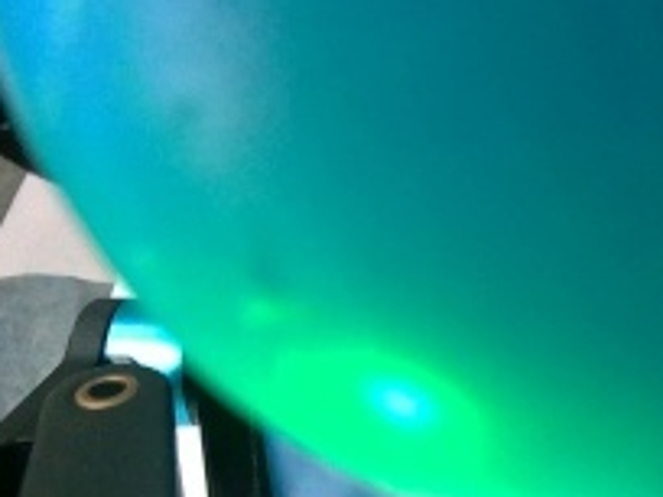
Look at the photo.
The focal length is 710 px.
**Can you estimate how far point <102, 443> is from point <79, 300>?
A: 18 cm B: 124 cm C: 34 cm D: 65 cm**
C

**Which is at a greater distance from the camera, point <27, 323> or point <73, 492>?
A: point <73, 492> B: point <27, 323>**
B

**Estimate depth: point <92, 446>.
A: 7 cm B: 2 cm C: 4 cm D: 12 cm**
A

**Checking: how far is point <79, 300> from my camera right now?
A: 70 cm B: 39 cm**
B

**Which is at less depth: point <102, 443> or point <53, 300>?
A: point <102, 443> B: point <53, 300>**
A

**How far does the camera sit from point <131, 414>?
A: 7 cm B: 3 cm**
A

